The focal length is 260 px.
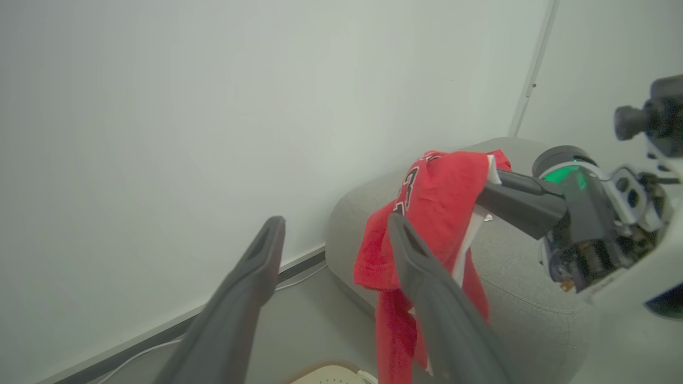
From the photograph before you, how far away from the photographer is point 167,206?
50.9 cm

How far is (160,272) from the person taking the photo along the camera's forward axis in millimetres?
555

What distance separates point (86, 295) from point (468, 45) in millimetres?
1306

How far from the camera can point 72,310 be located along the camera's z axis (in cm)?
46.5

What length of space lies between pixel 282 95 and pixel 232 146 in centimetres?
15.5

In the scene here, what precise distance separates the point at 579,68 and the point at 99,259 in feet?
6.389

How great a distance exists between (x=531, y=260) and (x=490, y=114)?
3.804 ft

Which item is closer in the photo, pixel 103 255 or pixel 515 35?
pixel 103 255

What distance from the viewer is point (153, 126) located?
440 mm

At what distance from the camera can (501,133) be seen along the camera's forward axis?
159.7 centimetres

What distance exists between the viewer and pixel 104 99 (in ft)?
1.257

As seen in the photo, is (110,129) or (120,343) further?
(120,343)

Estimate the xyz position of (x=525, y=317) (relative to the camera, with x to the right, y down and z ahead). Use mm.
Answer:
(276, 198, 379)

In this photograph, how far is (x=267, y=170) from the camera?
631mm

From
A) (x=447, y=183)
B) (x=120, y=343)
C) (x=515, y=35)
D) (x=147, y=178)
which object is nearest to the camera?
(x=447, y=183)

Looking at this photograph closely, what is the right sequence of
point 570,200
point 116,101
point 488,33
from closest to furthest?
1. point 570,200
2. point 116,101
3. point 488,33

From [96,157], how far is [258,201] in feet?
1.047

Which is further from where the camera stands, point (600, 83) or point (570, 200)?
point (600, 83)

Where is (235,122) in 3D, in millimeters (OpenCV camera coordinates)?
(-216, -128, 531)

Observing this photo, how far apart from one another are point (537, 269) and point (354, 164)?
0.534 meters

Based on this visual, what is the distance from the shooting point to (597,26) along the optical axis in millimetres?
1139

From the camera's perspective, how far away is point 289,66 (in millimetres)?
556

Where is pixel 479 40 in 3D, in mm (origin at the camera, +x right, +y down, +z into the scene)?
(541, -566, 999)
